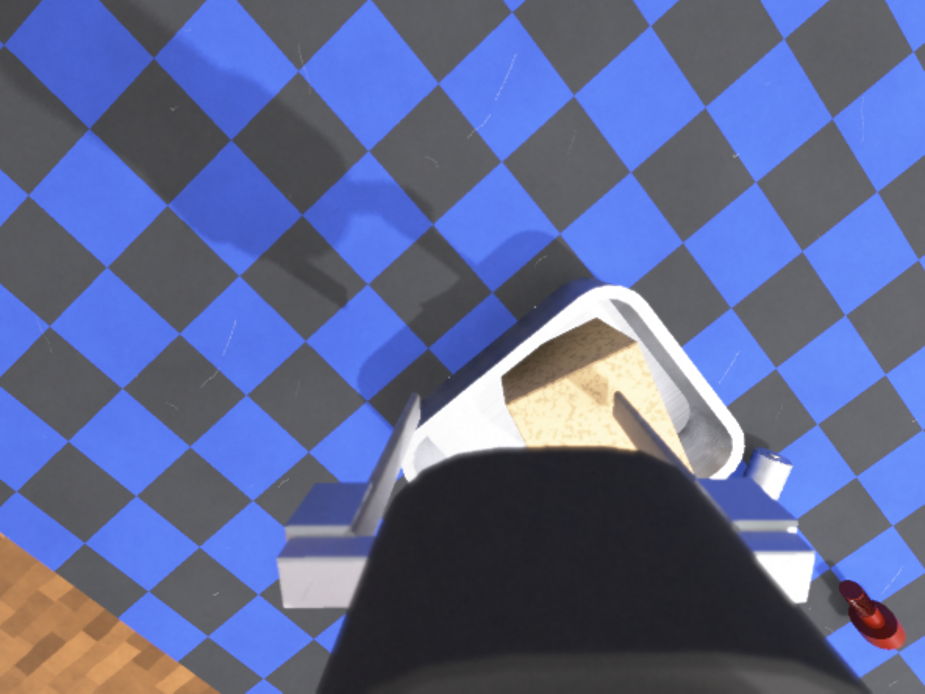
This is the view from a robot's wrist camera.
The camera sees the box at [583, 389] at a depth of fifteen centimetres.
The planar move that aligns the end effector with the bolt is twenty-two centimetres right and sixteen centimetres down.
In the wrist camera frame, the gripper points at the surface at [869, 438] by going down.
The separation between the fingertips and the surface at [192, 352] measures eighteen centimetres.
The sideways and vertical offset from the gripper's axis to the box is three centimetres right and zero centimetres up.
